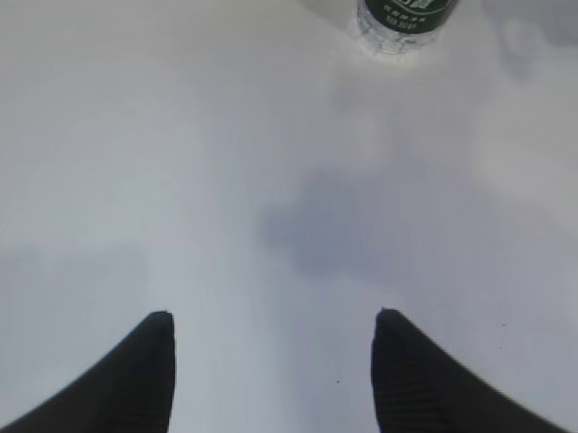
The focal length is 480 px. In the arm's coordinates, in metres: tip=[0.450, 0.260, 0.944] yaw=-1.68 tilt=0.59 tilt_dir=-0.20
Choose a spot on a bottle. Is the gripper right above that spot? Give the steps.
Bottle: pixel (396, 26)
Going straight down, the gripper lands at: (252, 335)
Offset right in the image ≈ 0.086 m
Offset up in the image ≈ 0.187 m
Image right, in the arm's axes = (cos(yaw), sin(yaw)) = (cos(-1.68), sin(-1.68)) = (-0.109, -0.994)
Image up, in the arm's axes = (-sin(yaw), cos(yaw)) = (0.994, -0.109)
Move = offset right × image right + offset up × image up = 0.086 × (-0.109, -0.994) + 0.187 × (0.994, -0.109) = (0.177, -0.106) m
Target = tip + move = (0.450, 0.260) + (0.177, -0.106) = (0.627, 0.154) m
Length of the move = √(0.177² + (-0.106)²) = 0.206 m
Lined up (within 0.02 m)? 0.206 ≥ 0.02, so no
